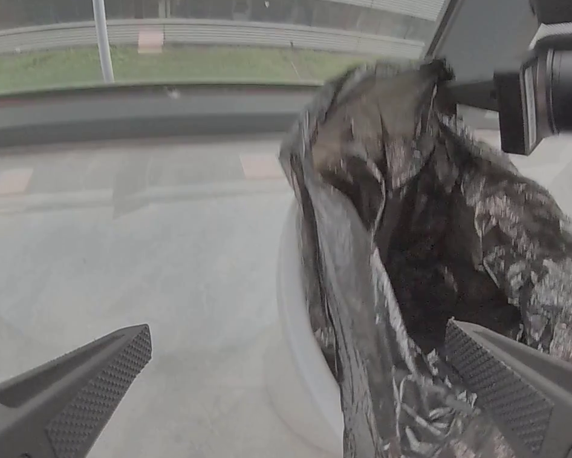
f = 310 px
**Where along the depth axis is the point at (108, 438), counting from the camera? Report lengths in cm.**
About 25.5 centimeters

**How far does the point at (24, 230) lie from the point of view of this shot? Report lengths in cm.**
About 34.1 centimeters

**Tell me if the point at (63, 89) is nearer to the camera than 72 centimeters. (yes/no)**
Yes

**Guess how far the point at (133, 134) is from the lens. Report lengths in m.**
About 0.451 meters

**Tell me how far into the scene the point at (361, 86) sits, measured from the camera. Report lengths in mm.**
About 161 millimeters

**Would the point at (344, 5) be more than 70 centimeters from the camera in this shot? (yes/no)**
No

